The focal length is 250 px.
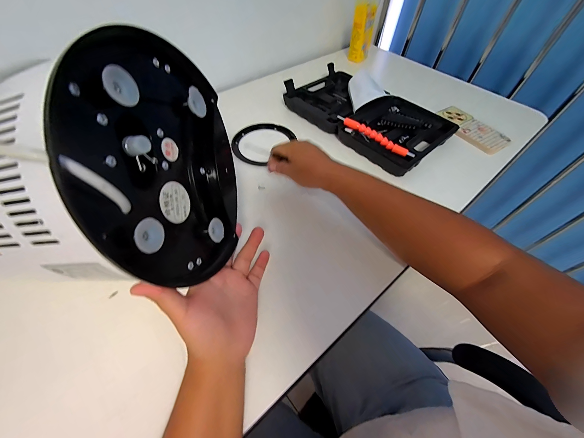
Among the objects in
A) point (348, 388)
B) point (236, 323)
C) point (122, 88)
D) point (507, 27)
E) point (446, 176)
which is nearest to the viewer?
point (122, 88)

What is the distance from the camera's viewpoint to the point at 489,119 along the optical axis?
77.5 centimetres

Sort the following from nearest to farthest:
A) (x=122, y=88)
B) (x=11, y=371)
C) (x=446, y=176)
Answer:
(x=122, y=88)
(x=11, y=371)
(x=446, y=176)

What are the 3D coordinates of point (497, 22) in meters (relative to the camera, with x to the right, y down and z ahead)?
(0.580, -0.556, 0.702)

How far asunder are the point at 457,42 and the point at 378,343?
0.937 meters

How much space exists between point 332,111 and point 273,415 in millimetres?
621

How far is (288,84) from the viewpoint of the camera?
0.595m

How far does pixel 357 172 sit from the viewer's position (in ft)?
1.089

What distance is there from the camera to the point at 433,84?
33.45 inches

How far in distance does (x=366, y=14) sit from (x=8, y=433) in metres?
1.081

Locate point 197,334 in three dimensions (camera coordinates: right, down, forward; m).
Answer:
(-0.084, 0.102, 0.218)

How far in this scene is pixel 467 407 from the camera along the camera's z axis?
207 mm

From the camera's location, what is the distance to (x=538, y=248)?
3.807ft

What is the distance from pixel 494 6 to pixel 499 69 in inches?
6.57

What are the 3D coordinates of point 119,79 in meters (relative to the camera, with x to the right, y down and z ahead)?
(-0.118, -0.095, 0.169)

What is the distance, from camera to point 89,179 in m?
0.146

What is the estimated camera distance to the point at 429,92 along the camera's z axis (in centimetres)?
88.9

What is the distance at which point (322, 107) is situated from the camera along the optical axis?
0.593 m

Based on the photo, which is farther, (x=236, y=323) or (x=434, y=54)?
(x=434, y=54)

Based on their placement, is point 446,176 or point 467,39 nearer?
point 446,176

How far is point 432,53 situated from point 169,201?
1.022 meters

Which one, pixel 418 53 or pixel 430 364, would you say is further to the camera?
pixel 418 53

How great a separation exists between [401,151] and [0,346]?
0.682 metres
